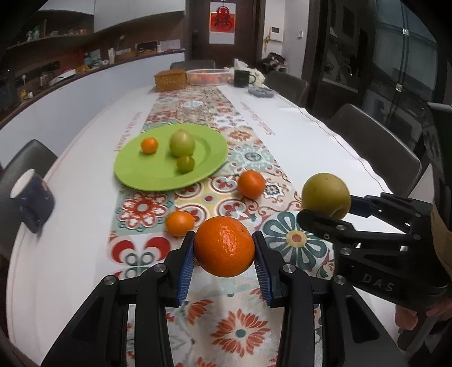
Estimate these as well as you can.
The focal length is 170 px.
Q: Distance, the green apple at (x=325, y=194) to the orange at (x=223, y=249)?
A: 9.3 centimeters
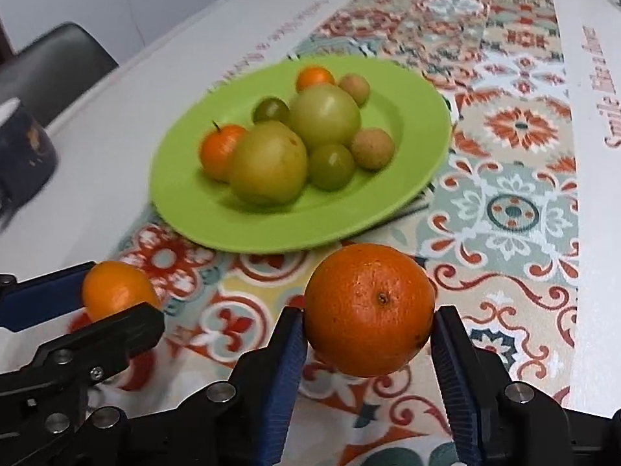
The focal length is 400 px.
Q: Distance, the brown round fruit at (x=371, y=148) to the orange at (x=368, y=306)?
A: 14.7 centimeters
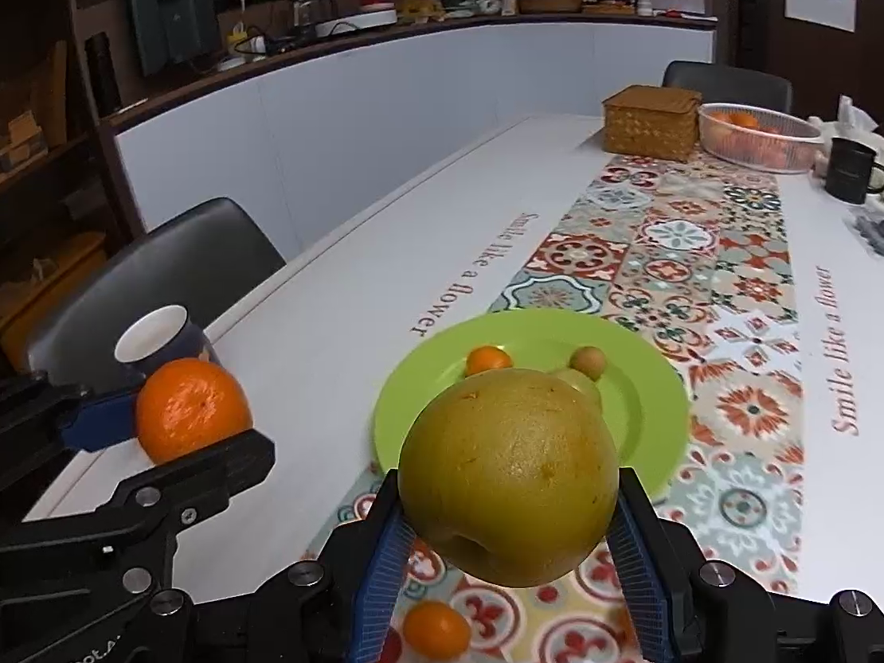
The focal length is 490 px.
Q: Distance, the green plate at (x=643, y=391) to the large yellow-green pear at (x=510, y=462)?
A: 27.4 centimeters
